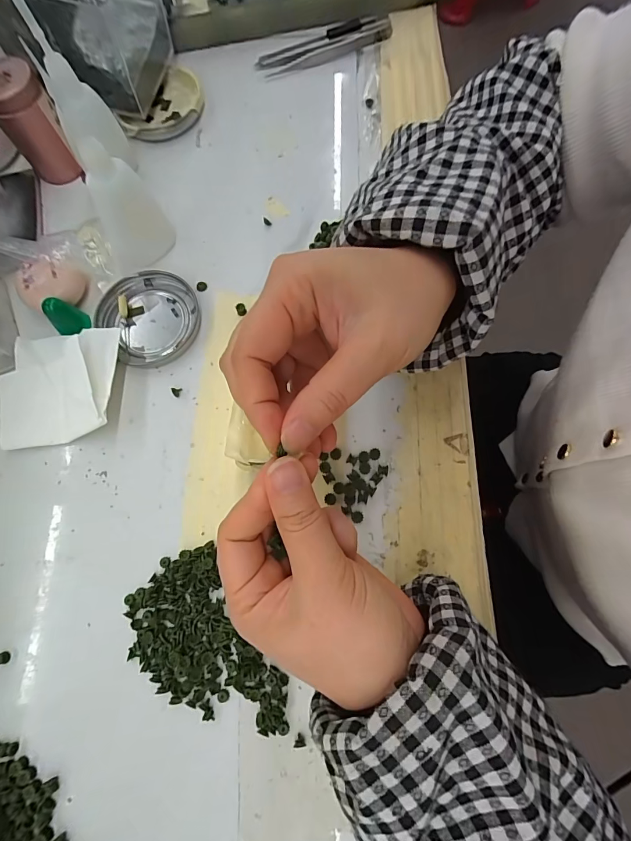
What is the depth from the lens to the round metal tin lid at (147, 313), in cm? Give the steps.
Opposite edges: (93, 319), (201, 319)
Actual span parallel to the image plane ≈ 8.4 cm
Span in pixels = 201 - 93 = 108 px
Focal length ≈ 360 px
Depth = focal length × actual span / span in pixels = 360 × 8.4 / 108 = 28.0 cm
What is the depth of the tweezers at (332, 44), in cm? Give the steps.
Opposite edges: (258, 71), (391, 20)
Actual span parallel to the image plane ≈ 13.4 cm
Span in pixels = √((391 - 258)² + (71 - 20)²) = 142 px
Depth = focal length × actual span / span in pixels = 360 × 13.4 / 142 = 34.0 cm
